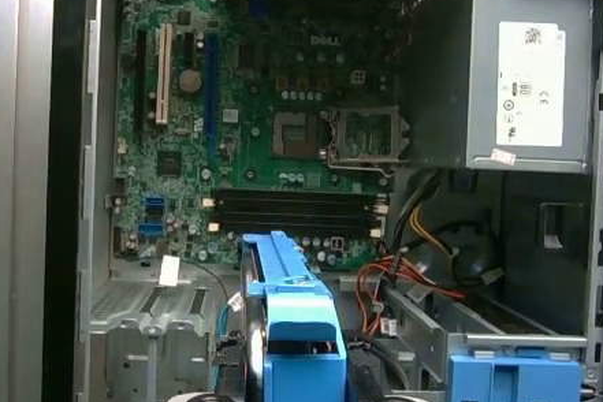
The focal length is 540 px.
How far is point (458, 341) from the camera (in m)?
0.34
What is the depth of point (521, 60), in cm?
34.0
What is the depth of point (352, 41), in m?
0.48
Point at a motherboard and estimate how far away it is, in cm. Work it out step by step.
Position in the image: (259, 123)
Edge pixels: (118, 118), (400, 132)
Apparent size = √((400 - 118)² + (132 - 118)²) = 282 px
Actual size ≈ 24.4 cm
Distance from the camera = focal length × actual size / apparent size = 540 × 24.4 / 282 = 46.7 cm
